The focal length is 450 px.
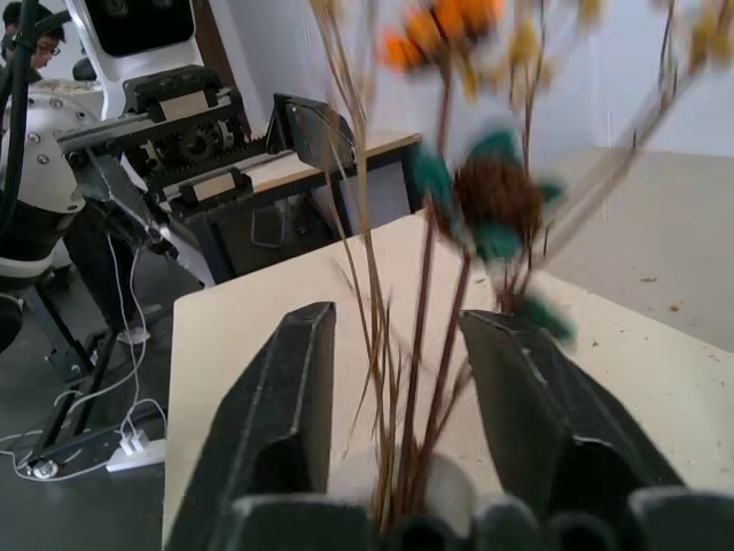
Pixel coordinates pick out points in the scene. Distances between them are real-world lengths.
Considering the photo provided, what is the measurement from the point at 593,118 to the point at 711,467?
644 millimetres

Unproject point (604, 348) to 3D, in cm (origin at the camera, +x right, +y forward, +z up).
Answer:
(19.8, 36.9, -6.0)

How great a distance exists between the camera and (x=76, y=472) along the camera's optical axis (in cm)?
131.3

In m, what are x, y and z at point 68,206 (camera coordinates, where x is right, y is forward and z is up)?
(-0.172, 0.263, 0.040)

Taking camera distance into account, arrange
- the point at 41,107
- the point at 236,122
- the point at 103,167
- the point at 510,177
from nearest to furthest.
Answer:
the point at 510,177 → the point at 103,167 → the point at 236,122 → the point at 41,107

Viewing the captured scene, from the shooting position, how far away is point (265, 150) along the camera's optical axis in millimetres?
218

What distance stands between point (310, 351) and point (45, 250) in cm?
28.2

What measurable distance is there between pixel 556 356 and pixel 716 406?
0.303m

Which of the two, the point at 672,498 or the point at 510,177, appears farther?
the point at 510,177

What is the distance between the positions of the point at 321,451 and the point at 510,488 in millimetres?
33

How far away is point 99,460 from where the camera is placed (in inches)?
52.29

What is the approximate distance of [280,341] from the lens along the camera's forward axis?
0.251 feet

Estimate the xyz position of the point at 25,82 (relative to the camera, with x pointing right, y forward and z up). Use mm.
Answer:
(-163, 216, 93)

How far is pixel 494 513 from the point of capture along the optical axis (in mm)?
50

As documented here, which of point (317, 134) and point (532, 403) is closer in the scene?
point (532, 403)

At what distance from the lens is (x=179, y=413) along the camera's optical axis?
1.376 ft

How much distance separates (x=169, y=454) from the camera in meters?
0.367

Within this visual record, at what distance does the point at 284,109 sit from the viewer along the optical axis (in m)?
0.199

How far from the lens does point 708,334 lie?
35.6 cm

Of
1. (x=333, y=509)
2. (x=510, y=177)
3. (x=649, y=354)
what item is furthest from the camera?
(x=649, y=354)

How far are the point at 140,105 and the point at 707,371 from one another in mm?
389

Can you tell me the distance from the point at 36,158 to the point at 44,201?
0.025 m

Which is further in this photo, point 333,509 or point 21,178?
point 21,178
